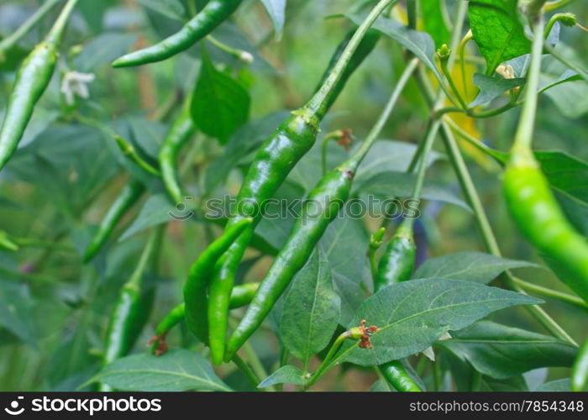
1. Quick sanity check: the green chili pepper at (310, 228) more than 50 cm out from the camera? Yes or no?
no
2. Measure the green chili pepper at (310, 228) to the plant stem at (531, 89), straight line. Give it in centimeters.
7.6 cm
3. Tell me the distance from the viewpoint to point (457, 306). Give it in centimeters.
24.2 cm
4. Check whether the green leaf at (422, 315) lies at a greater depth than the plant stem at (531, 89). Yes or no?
yes
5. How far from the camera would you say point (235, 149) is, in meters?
0.335 m
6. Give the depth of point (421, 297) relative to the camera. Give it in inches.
9.7 in
